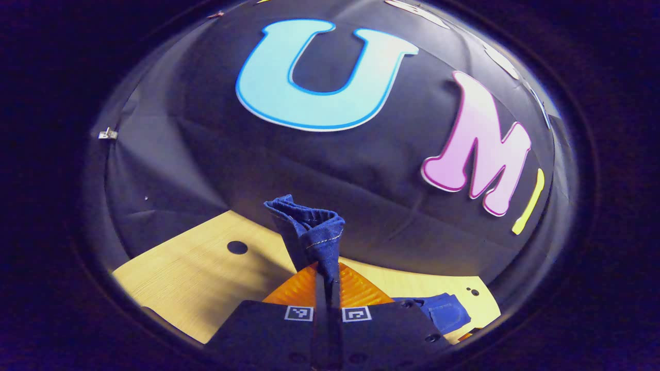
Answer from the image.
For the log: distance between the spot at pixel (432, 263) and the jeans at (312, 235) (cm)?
49.5 centimeters.
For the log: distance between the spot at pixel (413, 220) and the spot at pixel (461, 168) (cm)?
16.9 centimeters.
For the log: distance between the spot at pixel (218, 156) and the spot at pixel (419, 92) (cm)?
46.7 centimeters.
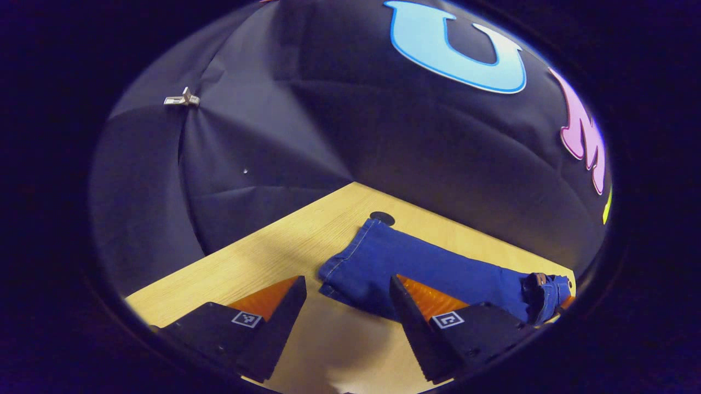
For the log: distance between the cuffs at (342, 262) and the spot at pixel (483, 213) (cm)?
36.9 centimeters.
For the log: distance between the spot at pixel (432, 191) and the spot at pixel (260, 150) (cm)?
44.2 centimeters.
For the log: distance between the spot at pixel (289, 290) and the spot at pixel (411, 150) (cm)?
35.3 centimeters.
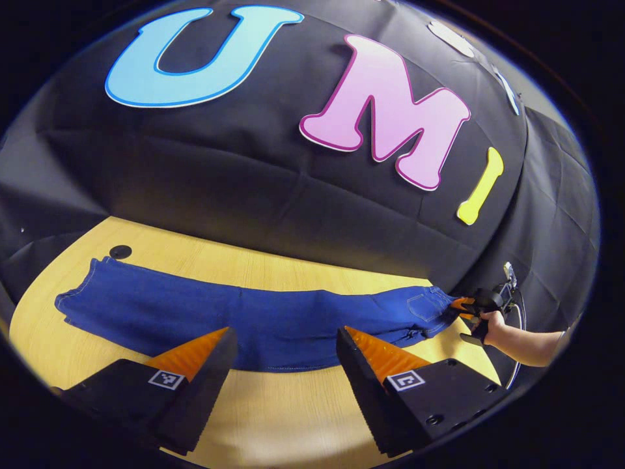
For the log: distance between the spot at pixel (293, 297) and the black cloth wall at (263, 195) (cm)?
24.6 centimeters.
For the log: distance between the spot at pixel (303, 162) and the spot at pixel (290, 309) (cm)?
31.9 centimeters.
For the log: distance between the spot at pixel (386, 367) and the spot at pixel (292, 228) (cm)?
40.6 centimeters.
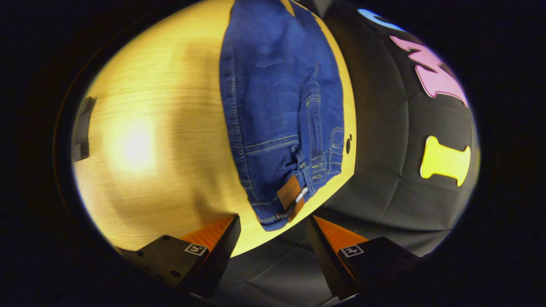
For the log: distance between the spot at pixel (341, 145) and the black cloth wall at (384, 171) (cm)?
30.6 centimeters.
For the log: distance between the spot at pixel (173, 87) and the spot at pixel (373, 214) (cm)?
79.2 centimeters.
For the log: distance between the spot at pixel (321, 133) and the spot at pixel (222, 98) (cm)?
18.0 centimeters.
